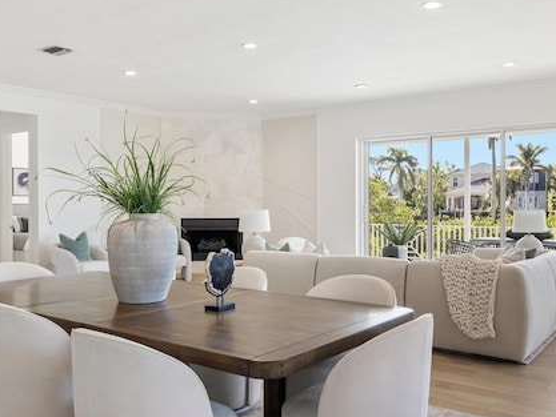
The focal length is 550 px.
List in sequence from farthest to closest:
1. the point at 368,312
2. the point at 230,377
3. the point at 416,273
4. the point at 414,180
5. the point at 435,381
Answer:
the point at 414,180
the point at 416,273
the point at 435,381
the point at 230,377
the point at 368,312

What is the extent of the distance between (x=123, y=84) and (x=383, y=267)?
3.98m

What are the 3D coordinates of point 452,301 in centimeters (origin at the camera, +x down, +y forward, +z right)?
(67, 388, 126)

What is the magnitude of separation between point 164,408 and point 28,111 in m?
6.25

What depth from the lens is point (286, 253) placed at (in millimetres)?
4756

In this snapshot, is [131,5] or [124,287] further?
[131,5]

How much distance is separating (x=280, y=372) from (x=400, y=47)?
4109 mm

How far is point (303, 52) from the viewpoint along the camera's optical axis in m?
5.15

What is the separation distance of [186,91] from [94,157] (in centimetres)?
163

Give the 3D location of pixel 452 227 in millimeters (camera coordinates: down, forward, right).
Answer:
(252, 7249, 2341)

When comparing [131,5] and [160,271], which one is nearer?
[160,271]

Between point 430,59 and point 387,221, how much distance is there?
2.91m

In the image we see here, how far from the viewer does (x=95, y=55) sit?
523 cm

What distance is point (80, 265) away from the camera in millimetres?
6181

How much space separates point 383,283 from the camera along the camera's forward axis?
2482mm

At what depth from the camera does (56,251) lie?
615 cm

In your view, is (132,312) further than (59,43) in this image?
No

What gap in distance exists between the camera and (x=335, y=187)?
8.03 metres

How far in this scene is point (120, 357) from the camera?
149cm

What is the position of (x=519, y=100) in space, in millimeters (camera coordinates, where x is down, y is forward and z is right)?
(-1294, 6525, 2899)

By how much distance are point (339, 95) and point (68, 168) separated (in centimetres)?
371

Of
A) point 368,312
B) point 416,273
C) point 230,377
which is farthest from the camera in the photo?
point 416,273

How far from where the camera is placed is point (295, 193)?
8349 millimetres
